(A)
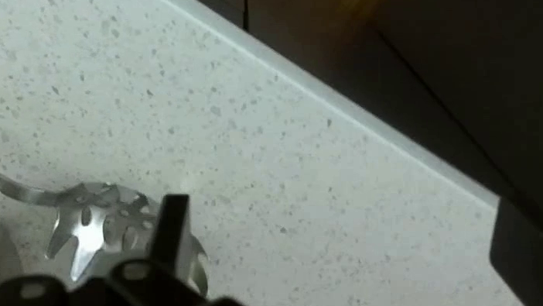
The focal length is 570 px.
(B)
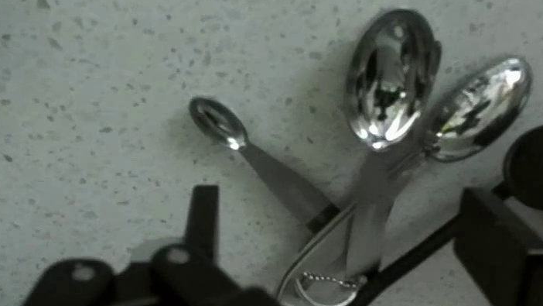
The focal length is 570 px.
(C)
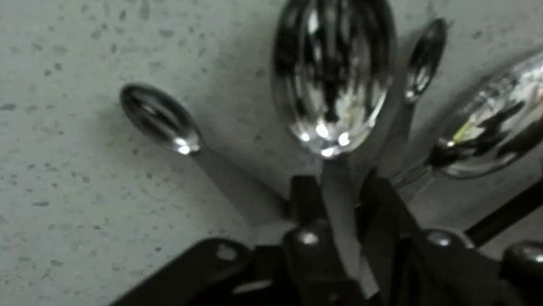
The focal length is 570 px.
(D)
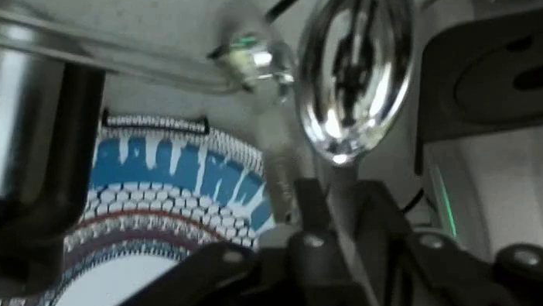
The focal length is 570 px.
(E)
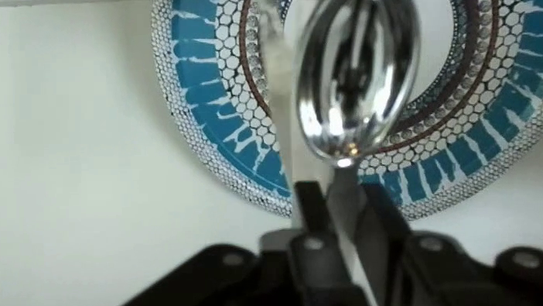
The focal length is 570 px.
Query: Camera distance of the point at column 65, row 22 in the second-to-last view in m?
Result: The point at column 65, row 22 in the second-to-last view sits about 0.392 meters away.
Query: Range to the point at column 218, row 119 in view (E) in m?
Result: Estimated at 0.589 meters.
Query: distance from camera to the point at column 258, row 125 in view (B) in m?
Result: 0.205 meters, roughly.
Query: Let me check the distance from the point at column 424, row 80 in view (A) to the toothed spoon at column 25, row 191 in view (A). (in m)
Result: 0.592 meters or so.
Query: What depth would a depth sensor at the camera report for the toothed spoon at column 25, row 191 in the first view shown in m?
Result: Around 0.304 meters.
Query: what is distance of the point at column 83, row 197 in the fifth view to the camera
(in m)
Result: Close to 0.661 meters.
